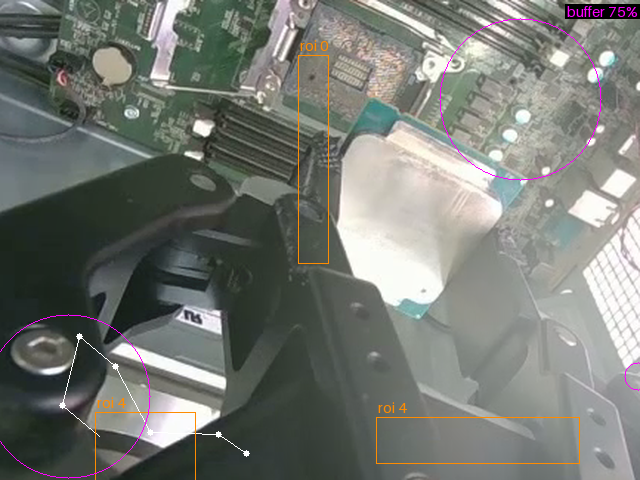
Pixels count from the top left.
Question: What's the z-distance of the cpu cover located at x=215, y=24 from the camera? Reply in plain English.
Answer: It's roughly 30.1 centimeters from the lens.

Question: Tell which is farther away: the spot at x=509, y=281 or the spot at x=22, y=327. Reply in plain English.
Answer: I think the spot at x=509, y=281.

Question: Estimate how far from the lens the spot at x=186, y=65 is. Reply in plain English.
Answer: It's 31.5 centimeters away.

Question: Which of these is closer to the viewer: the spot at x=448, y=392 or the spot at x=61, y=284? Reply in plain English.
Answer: The spot at x=61, y=284 is in front.

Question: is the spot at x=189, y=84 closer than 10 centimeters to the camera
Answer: No.

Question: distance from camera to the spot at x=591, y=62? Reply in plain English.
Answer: Looks like 29.1 centimeters.

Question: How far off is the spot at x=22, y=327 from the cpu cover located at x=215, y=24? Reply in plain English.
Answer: About 26.4 centimeters.

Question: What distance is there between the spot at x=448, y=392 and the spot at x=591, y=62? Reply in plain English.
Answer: 18.4 centimeters

